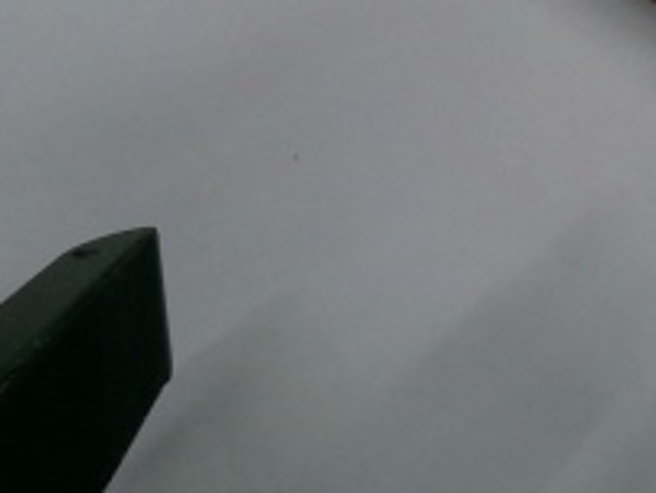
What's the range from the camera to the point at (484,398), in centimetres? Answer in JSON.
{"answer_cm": 11.8}
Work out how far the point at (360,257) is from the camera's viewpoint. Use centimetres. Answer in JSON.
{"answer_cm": 13.0}
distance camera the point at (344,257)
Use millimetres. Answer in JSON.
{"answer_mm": 130}
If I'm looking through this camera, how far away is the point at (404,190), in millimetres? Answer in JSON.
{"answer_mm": 136}
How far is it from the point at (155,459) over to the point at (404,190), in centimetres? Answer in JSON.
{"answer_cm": 6.6}
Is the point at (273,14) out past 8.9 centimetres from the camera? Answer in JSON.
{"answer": true}
